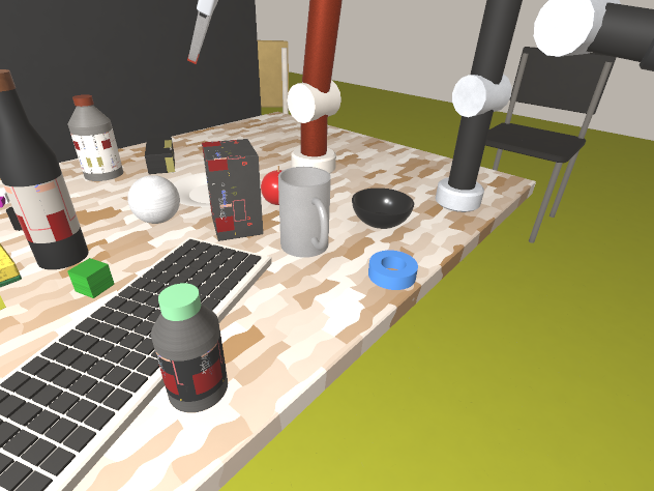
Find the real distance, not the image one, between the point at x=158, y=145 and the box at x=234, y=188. about 360 mm
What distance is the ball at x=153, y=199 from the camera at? about 576 mm
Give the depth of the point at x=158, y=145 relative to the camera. about 811 mm
